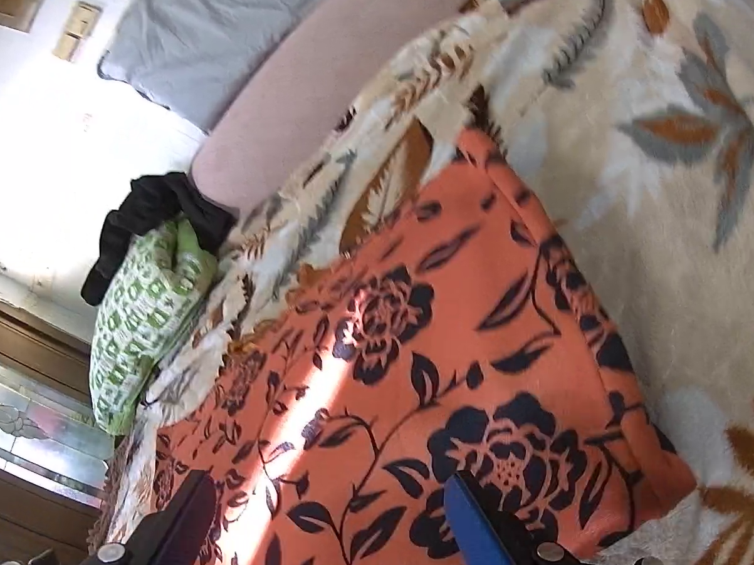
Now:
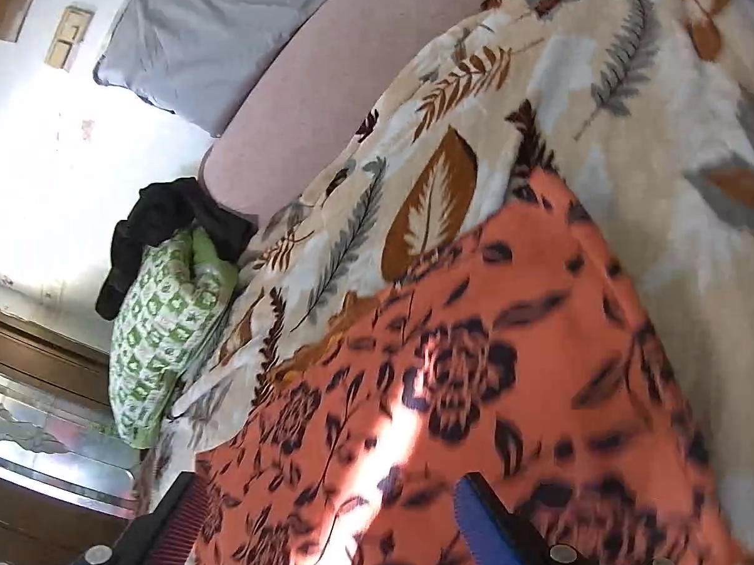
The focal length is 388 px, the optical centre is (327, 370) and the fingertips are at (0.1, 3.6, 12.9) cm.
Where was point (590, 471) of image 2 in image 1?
[500, 393]
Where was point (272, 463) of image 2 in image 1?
[218, 427]
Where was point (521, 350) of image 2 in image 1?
[437, 287]
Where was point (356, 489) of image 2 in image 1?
[284, 436]
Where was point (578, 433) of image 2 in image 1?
[488, 357]
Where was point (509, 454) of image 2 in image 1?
[425, 387]
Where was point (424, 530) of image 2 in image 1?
[337, 467]
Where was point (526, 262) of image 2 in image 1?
[450, 212]
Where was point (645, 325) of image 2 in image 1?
[550, 239]
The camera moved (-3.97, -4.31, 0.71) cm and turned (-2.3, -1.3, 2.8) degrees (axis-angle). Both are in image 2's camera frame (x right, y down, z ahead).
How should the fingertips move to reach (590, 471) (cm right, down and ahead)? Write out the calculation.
In image 1: (500, 393)
Lens distortion: too large to triangulate
Estimated depth ≈ 13.1 cm
Right of the camera ≈ 11.0 cm
Down from the camera ≈ 4.2 cm
From the fingertips = (right, down, depth) - fingertips = (11.0, 4.2, 13.1) - (0.1, 3.6, 12.9) = (10.9, 0.6, 0.2) cm
Between the fingers? no
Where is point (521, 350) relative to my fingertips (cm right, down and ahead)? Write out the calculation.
In image 1: (437, 287)
Lens distortion: significant, but it mostly cancels in the depth
Without the rotation = (437, 287) rotated by (2.3, 1.3, -2.8) degrees = (443, 264)
Disparity in y = 264 - 350 = -86 px
Pixels from centre = 264 - 370 = -106 px
Depth = (focal length · move down - pixels from centre · move ahead) / disparity = (388 · (-4.31) - (-106) · 0.71) / (-86) = (-1672.28 - (-75.26)) / (-86) = -1597.02 / (-86) = 18.6 cm
Right of the camera ≈ 10.3 cm
Down from the camera ≈ -1.1 cm
From the fingertips = (right, down, depth) - fingertips = (10.3, -1.1, 18.6) - (0.1, 3.6, 12.9) = (10.2, -4.7, 5.7) cm
Between the fingers? no
